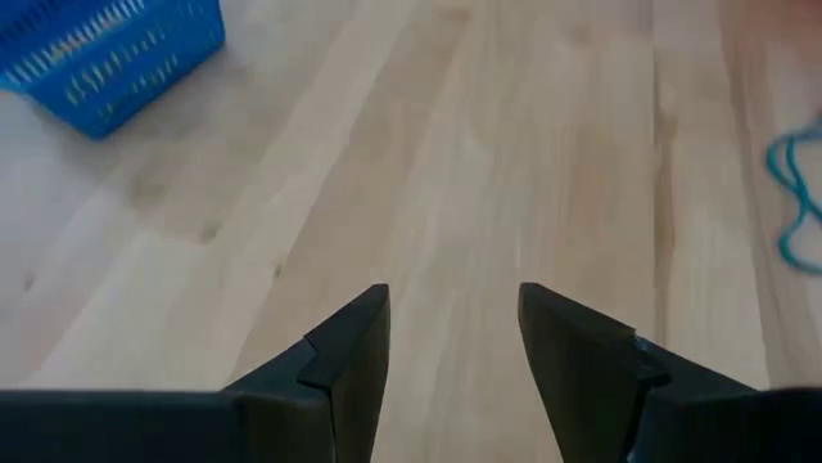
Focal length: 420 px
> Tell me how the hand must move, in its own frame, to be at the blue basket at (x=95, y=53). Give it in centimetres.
Roughly 19.9 cm to the left, 7.4 cm up and 16.8 cm forward.
